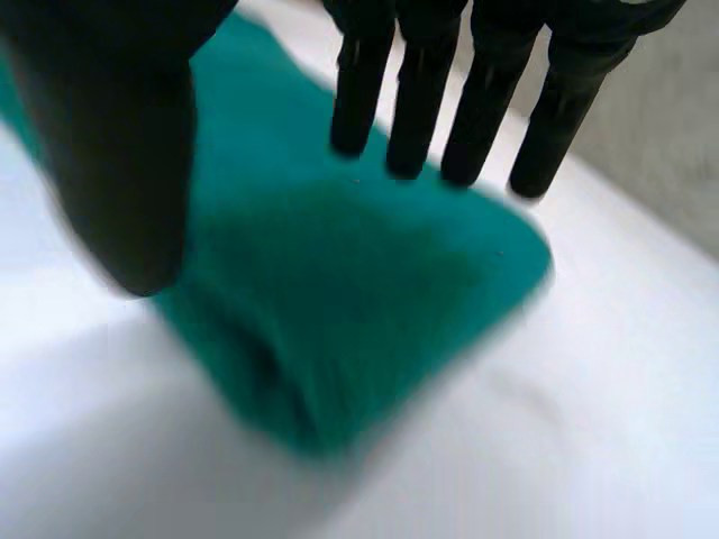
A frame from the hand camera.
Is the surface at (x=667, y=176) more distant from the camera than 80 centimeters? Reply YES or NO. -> NO
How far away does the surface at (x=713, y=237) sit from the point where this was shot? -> 53.8 centimeters
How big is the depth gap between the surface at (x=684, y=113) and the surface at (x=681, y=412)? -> 29.3 centimeters
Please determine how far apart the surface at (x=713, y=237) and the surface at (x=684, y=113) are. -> 15.5 centimeters
